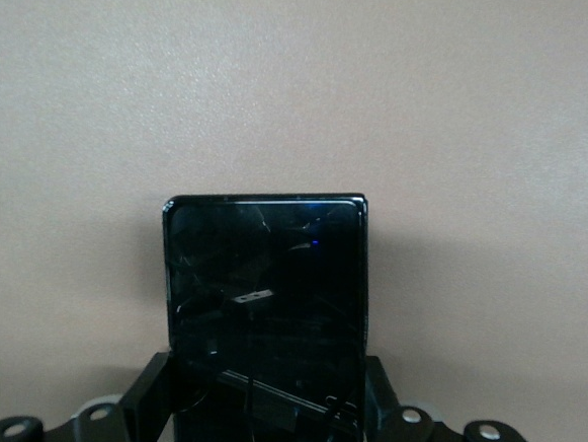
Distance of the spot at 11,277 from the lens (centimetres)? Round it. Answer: 15 cm
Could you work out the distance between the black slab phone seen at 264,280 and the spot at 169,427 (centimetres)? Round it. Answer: 7 cm
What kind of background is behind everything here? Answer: It is a plain, slightly shiny beige surface.
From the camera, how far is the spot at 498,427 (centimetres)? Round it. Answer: 10 cm
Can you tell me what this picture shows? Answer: A glossy black device that looks like a phone stands between two black gripper fingers in front of a plain beige surface.
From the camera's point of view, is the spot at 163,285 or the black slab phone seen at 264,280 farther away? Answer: The spot at 163,285
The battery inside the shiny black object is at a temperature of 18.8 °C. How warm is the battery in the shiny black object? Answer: 18.8 °C
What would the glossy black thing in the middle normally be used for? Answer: Probably calls, messages and apps
